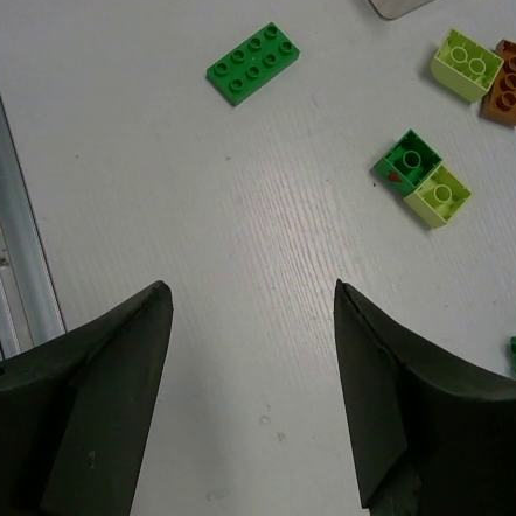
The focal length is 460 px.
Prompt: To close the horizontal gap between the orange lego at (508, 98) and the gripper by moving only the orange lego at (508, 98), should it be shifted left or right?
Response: left

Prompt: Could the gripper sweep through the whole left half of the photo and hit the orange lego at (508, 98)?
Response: no

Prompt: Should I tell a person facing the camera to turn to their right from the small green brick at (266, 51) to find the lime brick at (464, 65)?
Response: no

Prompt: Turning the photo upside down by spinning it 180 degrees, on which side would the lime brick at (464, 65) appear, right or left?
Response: left

